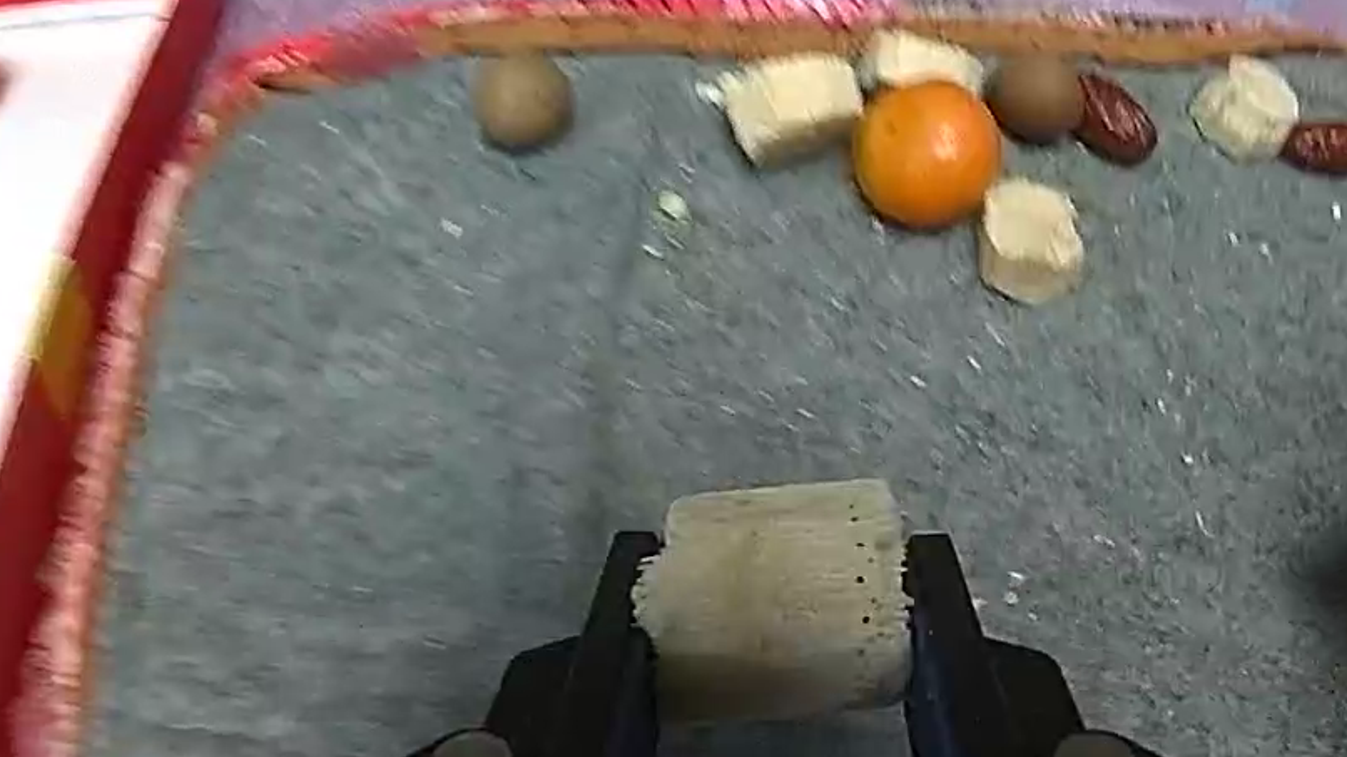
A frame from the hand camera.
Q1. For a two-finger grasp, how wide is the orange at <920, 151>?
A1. Close to 3 cm.

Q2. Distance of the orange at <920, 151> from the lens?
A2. Roughly 22 cm.

